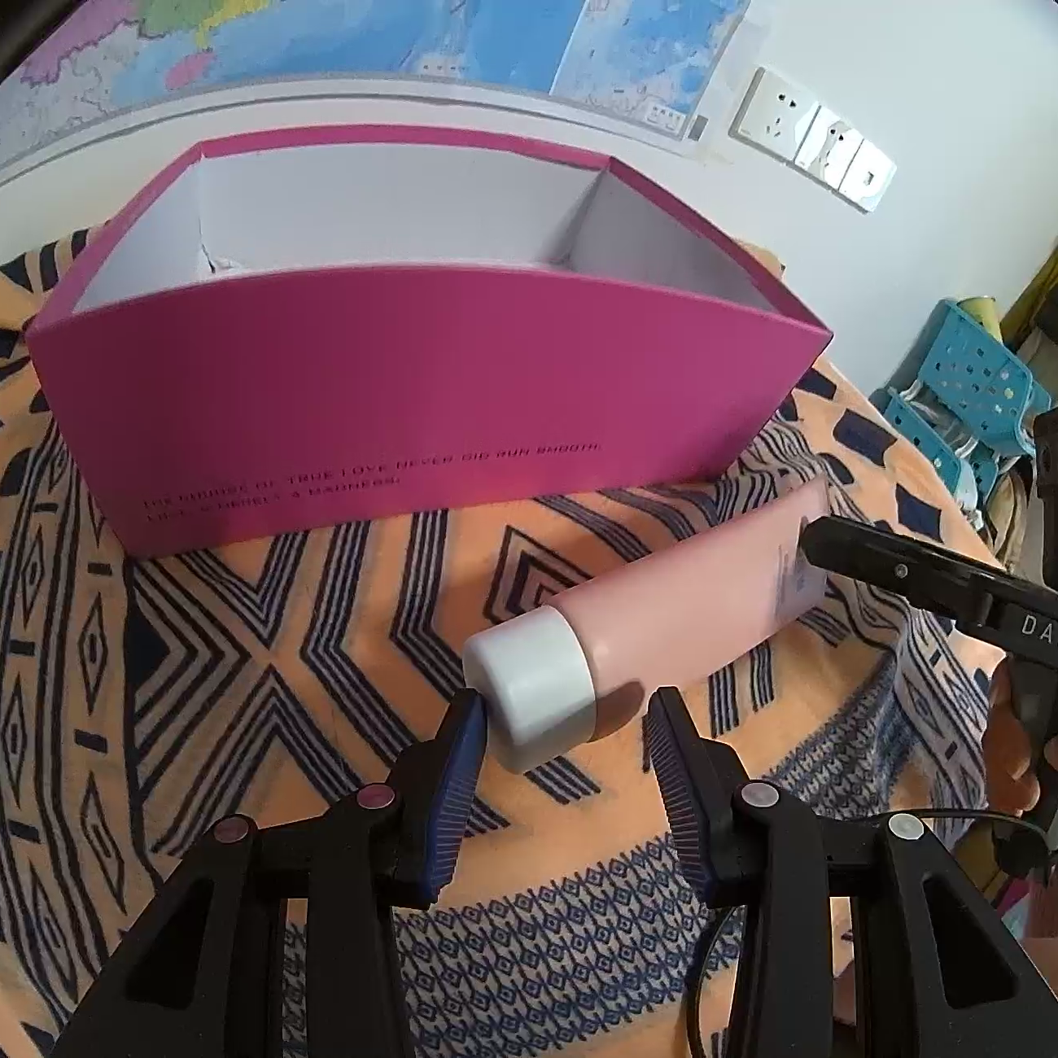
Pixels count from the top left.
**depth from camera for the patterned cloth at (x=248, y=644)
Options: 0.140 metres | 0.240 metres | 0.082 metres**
0.140 metres

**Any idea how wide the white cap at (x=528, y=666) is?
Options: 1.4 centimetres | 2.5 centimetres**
2.5 centimetres

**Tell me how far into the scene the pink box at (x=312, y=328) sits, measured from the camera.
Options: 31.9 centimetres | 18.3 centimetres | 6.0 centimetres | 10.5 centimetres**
10.5 centimetres

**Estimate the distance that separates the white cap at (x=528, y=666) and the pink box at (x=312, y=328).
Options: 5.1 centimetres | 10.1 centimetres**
10.1 centimetres

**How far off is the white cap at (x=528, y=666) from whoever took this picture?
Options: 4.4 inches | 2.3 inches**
4.4 inches

